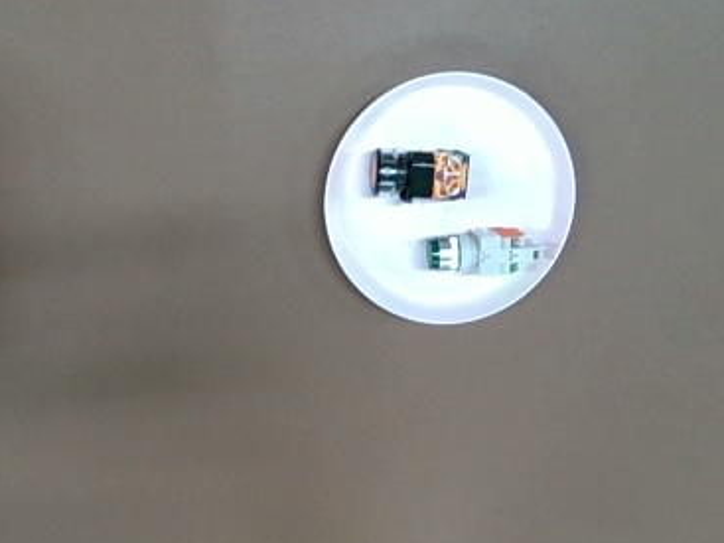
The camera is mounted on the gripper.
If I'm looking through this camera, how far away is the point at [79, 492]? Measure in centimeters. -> 60.8 centimeters or so.
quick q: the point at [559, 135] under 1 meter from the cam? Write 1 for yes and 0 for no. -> 1
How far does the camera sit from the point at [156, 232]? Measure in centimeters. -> About 57.1 centimeters.
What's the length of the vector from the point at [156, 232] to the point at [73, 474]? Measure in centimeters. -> Roughly 21.7 centimeters in a straight line.
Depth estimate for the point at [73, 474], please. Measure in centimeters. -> Estimated at 60.4 centimeters.
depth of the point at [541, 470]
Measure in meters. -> It's about 0.644 meters away.
